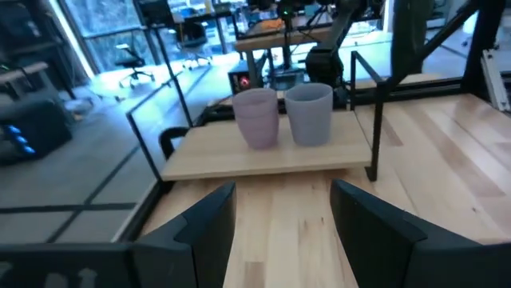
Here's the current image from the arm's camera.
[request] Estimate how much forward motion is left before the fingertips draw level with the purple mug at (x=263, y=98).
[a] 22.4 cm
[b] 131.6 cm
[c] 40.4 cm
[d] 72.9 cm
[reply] [c]
